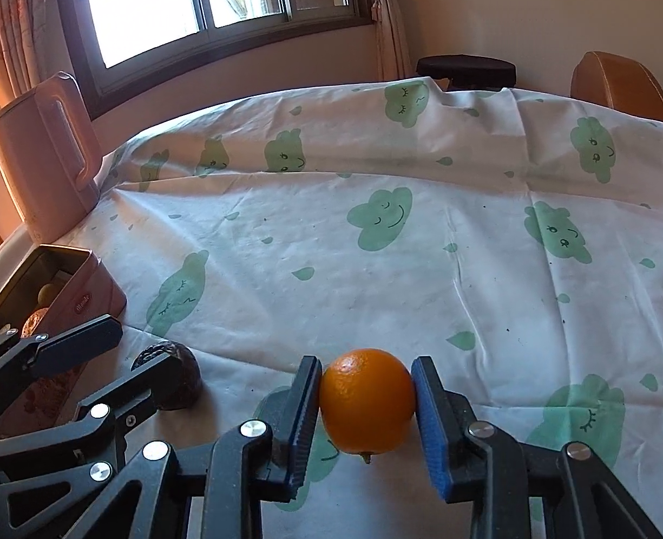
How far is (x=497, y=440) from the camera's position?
66 millimetres

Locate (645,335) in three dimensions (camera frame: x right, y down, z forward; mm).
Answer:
(169, 35, 116)

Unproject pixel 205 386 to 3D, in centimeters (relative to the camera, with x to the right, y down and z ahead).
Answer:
(-6.5, 5.9, 15.4)

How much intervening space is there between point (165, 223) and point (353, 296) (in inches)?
7.87

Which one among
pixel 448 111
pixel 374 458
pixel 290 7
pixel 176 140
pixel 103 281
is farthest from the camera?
pixel 290 7

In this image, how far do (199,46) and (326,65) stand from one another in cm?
77.4

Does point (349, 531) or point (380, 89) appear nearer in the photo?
point (349, 531)

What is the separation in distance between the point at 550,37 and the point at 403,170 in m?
2.24

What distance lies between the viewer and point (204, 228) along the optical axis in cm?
26.1

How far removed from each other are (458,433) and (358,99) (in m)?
0.30

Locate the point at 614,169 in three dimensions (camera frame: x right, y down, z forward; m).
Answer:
(0.237, -0.089, 0.197)

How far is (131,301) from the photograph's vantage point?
8.52 inches

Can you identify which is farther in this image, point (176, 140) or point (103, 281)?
point (176, 140)

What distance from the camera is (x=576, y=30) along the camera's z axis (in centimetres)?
124.1

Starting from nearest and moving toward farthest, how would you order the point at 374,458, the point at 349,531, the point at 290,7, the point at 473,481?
the point at 473,481
the point at 349,531
the point at 374,458
the point at 290,7

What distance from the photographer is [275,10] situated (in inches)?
53.23

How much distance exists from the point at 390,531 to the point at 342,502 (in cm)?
2.2

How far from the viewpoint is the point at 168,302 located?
20.5 centimetres

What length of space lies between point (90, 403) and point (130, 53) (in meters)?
1.41

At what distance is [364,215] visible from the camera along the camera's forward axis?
0.769 ft

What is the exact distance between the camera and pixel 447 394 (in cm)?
9.2

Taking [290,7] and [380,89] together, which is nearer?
[380,89]

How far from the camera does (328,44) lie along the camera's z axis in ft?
5.17
